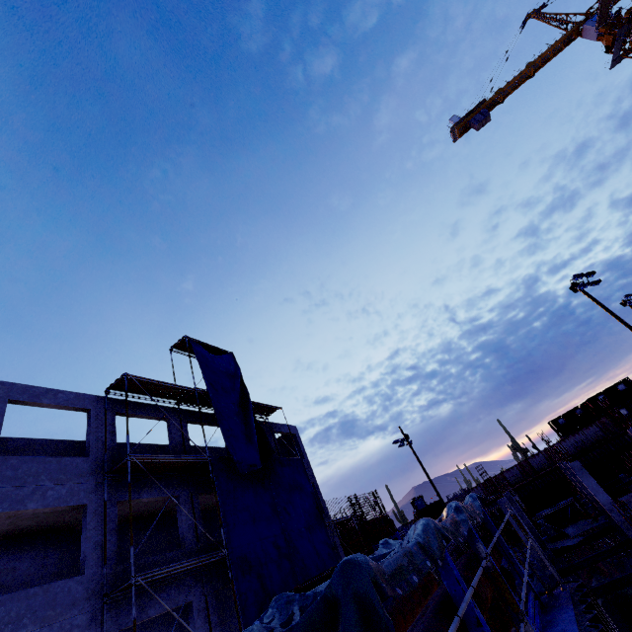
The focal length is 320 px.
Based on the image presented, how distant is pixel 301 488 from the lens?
19609mm

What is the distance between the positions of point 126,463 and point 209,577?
20.4 ft

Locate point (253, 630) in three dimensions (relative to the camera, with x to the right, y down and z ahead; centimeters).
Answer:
(-69, 344, 346)

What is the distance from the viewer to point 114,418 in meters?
14.8

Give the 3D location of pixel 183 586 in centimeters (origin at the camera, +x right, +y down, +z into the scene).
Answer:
(-532, 1081, 1265)

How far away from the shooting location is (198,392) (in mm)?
18328

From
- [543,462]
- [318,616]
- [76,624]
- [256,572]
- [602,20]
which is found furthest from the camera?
[543,462]

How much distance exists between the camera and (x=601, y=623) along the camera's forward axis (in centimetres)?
435

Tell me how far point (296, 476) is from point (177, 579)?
8.62m

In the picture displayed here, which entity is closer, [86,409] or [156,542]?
[86,409]

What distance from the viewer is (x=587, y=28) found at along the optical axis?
158 feet

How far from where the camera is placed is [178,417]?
1778 centimetres

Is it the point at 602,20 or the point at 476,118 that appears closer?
the point at 602,20

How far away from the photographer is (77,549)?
14.0m

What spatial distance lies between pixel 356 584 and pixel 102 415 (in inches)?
639

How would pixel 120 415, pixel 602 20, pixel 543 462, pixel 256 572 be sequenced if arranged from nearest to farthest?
pixel 256 572
pixel 120 415
pixel 602 20
pixel 543 462

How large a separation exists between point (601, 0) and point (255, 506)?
180 ft

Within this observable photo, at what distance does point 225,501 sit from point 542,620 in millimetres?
12928

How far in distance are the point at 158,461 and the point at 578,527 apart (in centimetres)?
3098

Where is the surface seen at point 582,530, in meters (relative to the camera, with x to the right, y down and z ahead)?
(19.59, 15.81, 23.27)

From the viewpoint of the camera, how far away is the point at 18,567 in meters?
12.2

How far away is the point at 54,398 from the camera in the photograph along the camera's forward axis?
13.2m

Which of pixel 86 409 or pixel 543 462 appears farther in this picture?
pixel 543 462
